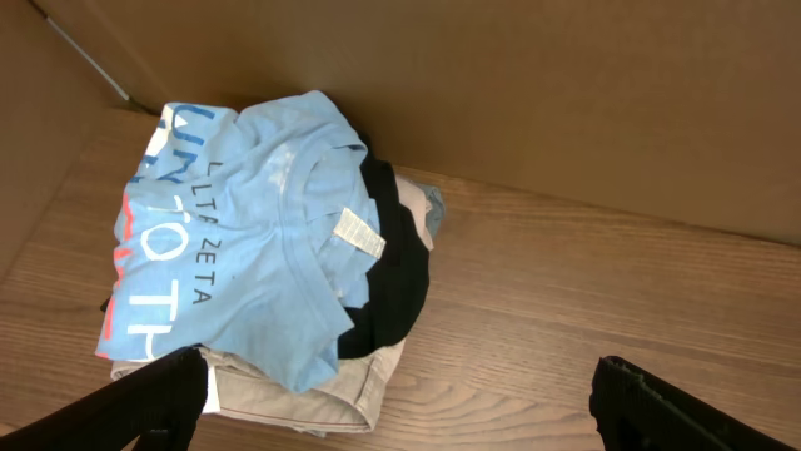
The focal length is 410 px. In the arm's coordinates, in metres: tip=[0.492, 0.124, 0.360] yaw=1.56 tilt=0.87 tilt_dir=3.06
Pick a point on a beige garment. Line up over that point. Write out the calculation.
Beige garment: pixel (338, 407)
Going straight down, the gripper lands at: (372, 396)
Gap right in the picture ≈ -0.030 m
Gap up in the picture ≈ -0.009 m
Picture right, in the arm's axes = (cos(yaw), sin(yaw)) = (cos(1.56), sin(1.56)) = (0.011, 1.000)
Picture up, in the arm's axes = (-sin(yaw), cos(yaw)) = (-1.000, 0.011)
Move = gap right * picture right + gap up * picture up = -0.030 * (0.011, 1.000) + (-0.009) * (-1.000, 0.011) = (0.009, -0.030) m
Goal = tip + move = (0.492, 0.124) + (0.009, -0.030) = (0.501, 0.094) m
Length of the move = sqrt(0.009^2 + (-0.030)^2) = 0.031 m
Lined up before the move (within 0.02 m)? 0.031 >= 0.02, so no
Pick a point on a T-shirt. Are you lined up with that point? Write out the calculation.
T-shirt: pixel (234, 264)
Going straight down, the gripper lands at: (372, 396)
Gap right in the picture ≈ -0.113 m
Gap up in the picture ≈ 0.093 m
Picture right, in the arm's axes = (cos(yaw), sin(yaw)) = (cos(1.56), sin(1.56)) = (0.011, 1.000)
Picture up, in the arm's axes = (-sin(yaw), cos(yaw)) = (-1.000, 0.011)
Move = gap right * picture right + gap up * picture up = -0.113 * (0.011, 1.000) + 0.093 * (-1.000, 0.011) = (-0.094, -0.112) m
Goal = tip + move = (0.492, 0.124) + (-0.094, -0.112) = (0.398, 0.012) m
Length of the move = sqrt((-0.094)^2 + (-0.112)^2) = 0.146 m
Lined up (within 0.02 m)? 0.146 >= 0.02, so no
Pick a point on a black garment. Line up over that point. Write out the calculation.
Black garment: pixel (384, 318)
Going straight down, the gripper lands at: (372, 396)
Gap right in the picture ≈ 0.008 m
Gap up in the picture ≈ 0.063 m
Picture right, in the arm's axes = (cos(yaw), sin(yaw)) = (cos(1.56), sin(1.56)) = (0.011, 1.000)
Picture up, in the arm's axes = (-sin(yaw), cos(yaw)) = (-1.000, 0.011)
Move = gap right * picture right + gap up * picture up = 0.008 * (0.011, 1.000) + 0.063 * (-1.000, 0.011) = (-0.063, 0.009) m
Goal = tip + move = (0.492, 0.124) + (-0.063, 0.009) = (0.429, 0.133) m
Length of the move = sqrt((-0.063)^2 + 0.009^2) = 0.064 m
Lined up before the move (within 0.02 m)? 0.064 >= 0.02, so no
